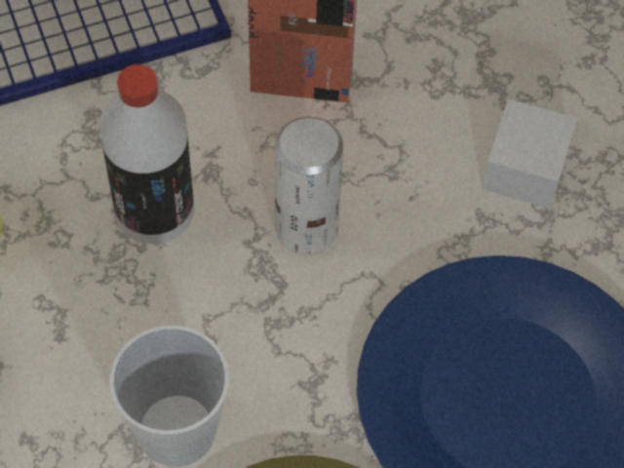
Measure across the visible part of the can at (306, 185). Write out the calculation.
Real size ≈ 5.1 cm
Edges: (275, 185), (340, 185)
Size in pixels = 340 - 275 = 65 px
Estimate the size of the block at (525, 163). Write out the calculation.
Real size ≈ 7.9 cm
Edges: (515, 198), (541, 108)
Size in pixels = √((541 - 515)² + (198 - 108)²) = 94 px
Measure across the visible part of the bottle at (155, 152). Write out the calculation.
Real size ≈ 6.6 cm
Edges: (104, 159), (188, 148)
Size in pixels = √((188 - 104)² + (159 - 148)²) = 85 px
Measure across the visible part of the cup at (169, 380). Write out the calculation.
Real size ≈ 10.5 cm
Edges: (140, 333), (210, 445)
Size in pixels = √((210 - 140)² + (445 - 333)²) = 132 px
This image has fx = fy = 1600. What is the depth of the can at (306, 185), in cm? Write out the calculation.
Depth = focal length · real size / size in pixels = 1600 · 5.1 / 65 = 125.5 cm
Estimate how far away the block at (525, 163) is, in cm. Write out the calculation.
Depth = focal length · real size / size in pixels = 1600 · 7.9 / 94 = 134.5 cm
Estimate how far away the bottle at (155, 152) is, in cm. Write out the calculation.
Depth = focal length · real size / size in pixels = 1600 · 6.6 / 85 = 124.2 cm
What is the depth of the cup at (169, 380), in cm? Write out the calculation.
Depth = focal length · real size / size in pixels = 1600 · 10.5 / 132 = 127.3 cm
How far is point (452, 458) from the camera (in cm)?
124.4
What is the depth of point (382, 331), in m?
1.286
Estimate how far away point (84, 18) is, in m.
1.432
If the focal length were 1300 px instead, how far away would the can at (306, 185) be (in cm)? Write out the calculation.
Depth = focal length · real size / size in pixels = 1300 · 5.1 / 65 = 102.0 cm
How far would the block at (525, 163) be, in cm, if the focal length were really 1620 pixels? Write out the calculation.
Depth = focal length · real size / size in pixels = 1620 · 7.9 / 94 = 136.1 cm
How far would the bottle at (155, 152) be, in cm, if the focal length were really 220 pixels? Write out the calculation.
Depth = focal length · real size / size in pixels = 220 · 6.6 / 85 = 17.1 cm
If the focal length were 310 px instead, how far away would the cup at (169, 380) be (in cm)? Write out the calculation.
Depth = focal length · real size / size in pixels = 310 · 10.5 / 132 = 24.7 cm
